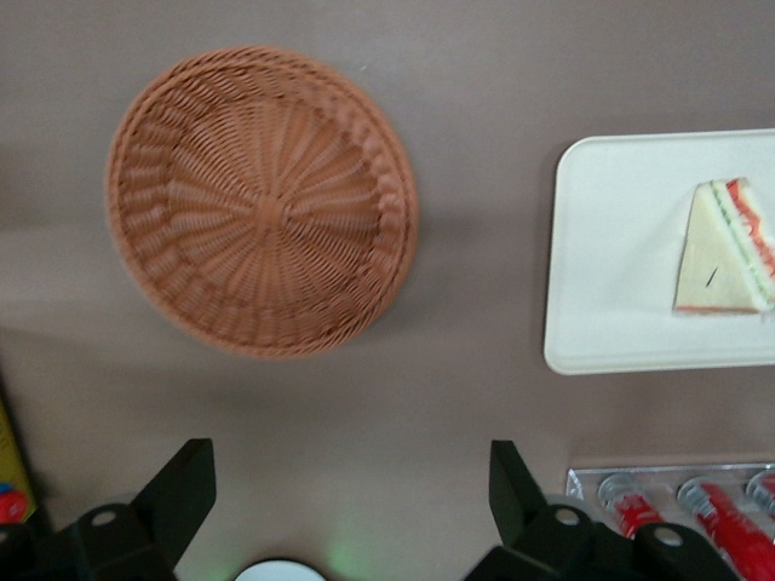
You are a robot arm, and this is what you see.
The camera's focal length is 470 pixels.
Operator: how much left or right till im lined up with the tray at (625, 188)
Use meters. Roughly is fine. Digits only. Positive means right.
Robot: 0.26
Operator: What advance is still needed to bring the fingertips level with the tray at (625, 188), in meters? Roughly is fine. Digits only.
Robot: 0.35
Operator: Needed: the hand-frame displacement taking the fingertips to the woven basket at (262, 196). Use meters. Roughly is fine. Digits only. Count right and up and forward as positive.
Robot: -0.12, 0.10, 0.33
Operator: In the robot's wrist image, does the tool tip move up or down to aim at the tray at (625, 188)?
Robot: up
